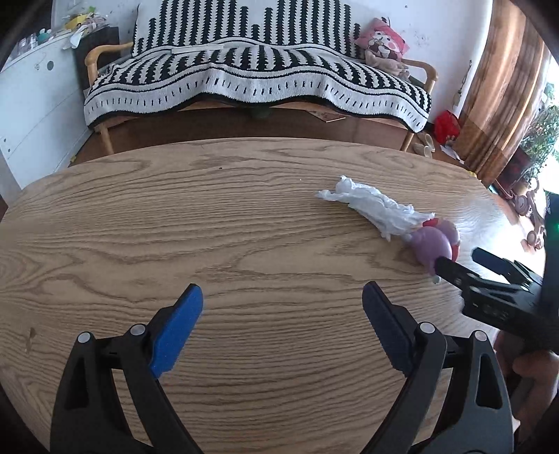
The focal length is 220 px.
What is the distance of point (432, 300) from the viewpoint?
0.173 meters

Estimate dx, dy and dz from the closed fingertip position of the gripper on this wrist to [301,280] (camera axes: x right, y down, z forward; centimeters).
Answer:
(1.8, 1.1, 4.4)

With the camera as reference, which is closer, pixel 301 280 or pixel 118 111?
pixel 301 280

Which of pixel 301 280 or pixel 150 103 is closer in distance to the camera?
pixel 301 280

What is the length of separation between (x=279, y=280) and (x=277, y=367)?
71mm

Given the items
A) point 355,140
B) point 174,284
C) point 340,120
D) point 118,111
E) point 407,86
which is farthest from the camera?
point 340,120

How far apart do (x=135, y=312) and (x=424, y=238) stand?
0.275m

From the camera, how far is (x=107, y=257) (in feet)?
0.520

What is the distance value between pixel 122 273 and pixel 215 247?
0.095 metres

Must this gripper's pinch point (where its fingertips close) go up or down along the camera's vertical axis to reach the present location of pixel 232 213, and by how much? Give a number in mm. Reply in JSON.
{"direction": "up", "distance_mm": 47}

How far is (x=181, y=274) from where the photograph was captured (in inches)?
6.45

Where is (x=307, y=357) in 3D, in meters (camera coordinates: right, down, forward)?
(0.020, 0.098, 0.138)

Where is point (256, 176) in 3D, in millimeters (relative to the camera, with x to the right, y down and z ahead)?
(-27, -57, 242)

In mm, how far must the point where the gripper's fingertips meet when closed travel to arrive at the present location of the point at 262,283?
43

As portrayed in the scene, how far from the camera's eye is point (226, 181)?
232mm

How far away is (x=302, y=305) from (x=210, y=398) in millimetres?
104

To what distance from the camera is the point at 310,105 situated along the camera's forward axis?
0.758 m

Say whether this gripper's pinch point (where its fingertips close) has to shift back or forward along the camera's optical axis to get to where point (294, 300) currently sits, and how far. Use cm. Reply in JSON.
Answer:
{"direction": "forward", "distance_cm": 3.4}

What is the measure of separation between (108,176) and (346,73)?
84.8 cm

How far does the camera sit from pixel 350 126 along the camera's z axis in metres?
1.319

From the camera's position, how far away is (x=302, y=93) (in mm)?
698

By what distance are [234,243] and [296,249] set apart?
55 mm

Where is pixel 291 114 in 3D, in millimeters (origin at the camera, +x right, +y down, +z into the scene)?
(73, -746, 1293)

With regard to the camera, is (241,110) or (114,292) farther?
(241,110)

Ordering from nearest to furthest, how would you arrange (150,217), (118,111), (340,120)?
1. (150,217)
2. (118,111)
3. (340,120)

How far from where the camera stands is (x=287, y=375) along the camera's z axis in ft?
0.419

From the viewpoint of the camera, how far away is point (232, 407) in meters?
0.108
